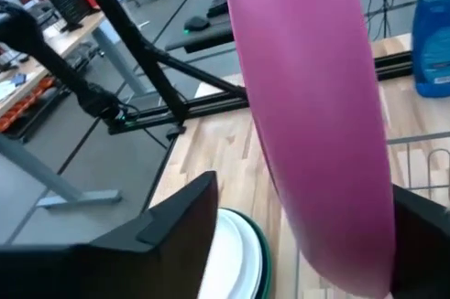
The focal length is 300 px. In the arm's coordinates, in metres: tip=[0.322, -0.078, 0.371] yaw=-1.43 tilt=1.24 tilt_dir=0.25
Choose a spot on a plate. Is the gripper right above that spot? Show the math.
Plate: at (317, 126)
Spot straight below the gripper: (289, 185)
Gap right in the picture ≈ 0.015 m
Gap up in the picture ≈ -0.023 m, ignoring height (the point only appears above the landing spot because of the viewpoint)
Picture right, in the arm's axes = (cos(yaw), sin(yaw)) = (cos(-1.43), sin(-1.43)) = (0.140, -0.990)
Picture up, in the arm's axes = (-sin(yaw), cos(yaw)) = (0.990, 0.140)
Move = gap right · picture right + gap up · picture up = 0.015 · (0.140, -0.990) + (-0.023) · (0.990, 0.140) = (-0.021, -0.018) m
Goal = tip + move = (0.322, -0.078) + (-0.021, -0.018) = (0.301, -0.096) m
Length of the move = √((-0.021)² + (-0.018)²) = 0.028 m
Lined up (within 0.02 m)? 0.028 ≥ 0.02, so no
